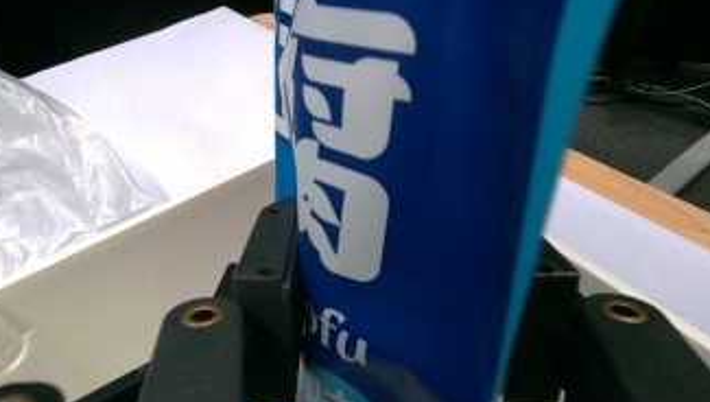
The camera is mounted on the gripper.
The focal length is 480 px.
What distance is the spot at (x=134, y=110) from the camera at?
41.7 centimeters
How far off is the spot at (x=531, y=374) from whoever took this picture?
8.0 centimeters
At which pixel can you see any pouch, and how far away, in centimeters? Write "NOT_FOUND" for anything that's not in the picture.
(x=427, y=158), 5.2 centimeters
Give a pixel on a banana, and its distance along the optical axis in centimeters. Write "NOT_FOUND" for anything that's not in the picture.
NOT_FOUND
